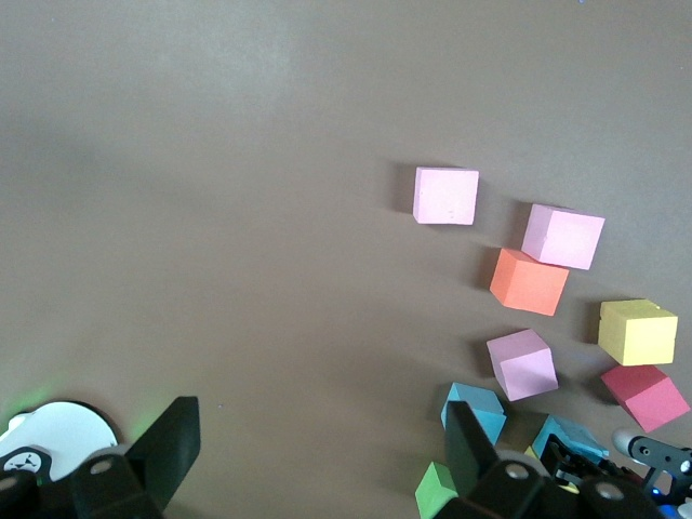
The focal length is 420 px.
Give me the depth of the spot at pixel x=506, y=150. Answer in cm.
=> It's 51.3 cm away.
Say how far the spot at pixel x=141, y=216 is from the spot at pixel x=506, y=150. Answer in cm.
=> Roughly 47.8 cm in a straight line.
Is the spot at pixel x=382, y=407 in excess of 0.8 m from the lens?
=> no
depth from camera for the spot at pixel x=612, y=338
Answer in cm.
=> Depth: 53.5 cm.
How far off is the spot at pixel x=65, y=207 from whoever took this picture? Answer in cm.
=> Roughly 55.6 cm.
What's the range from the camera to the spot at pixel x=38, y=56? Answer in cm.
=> Depth: 50.8 cm.
